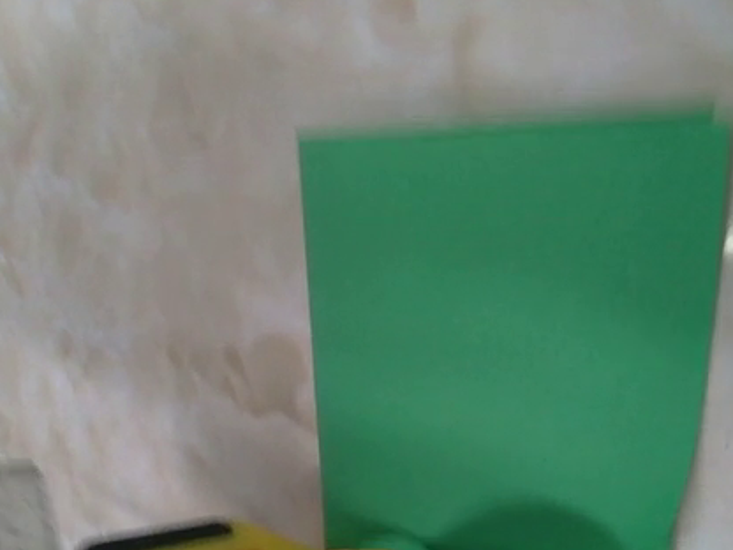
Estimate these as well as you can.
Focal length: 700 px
Are the camera and pixel (640, 90) separated by more than 2 in? -> Yep
Pixel (719, 413) and pixel (515, 393): distance? -> 1.6 in
Estimate the camera's range to pixel (318, 55). -> 7.0 in
